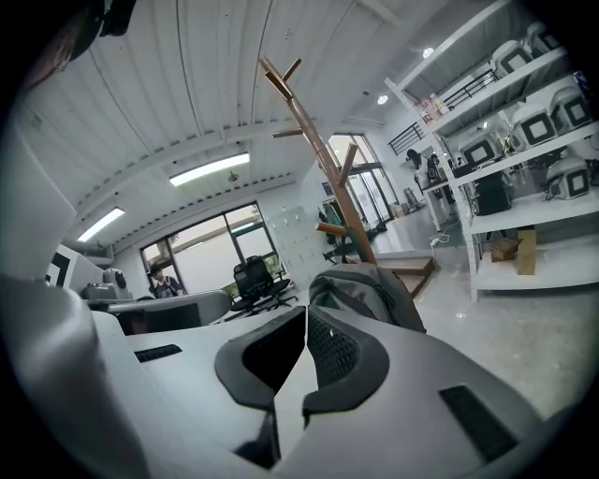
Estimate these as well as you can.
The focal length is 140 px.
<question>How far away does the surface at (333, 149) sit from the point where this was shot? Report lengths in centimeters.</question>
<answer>The surface at (333, 149) sits about 495 centimeters away.</answer>
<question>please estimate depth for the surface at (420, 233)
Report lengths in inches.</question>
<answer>The camera is 88 inches from the surface at (420, 233).</answer>
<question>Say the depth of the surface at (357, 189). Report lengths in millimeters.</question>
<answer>Close to 4867 millimeters.</answer>
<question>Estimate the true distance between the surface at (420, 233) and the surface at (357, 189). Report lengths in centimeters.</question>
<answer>It's about 315 centimeters.</answer>
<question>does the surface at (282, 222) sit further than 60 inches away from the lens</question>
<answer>Yes.</answer>
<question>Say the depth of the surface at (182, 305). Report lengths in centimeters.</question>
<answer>Roughly 8 centimeters from the viewpoint.</answer>
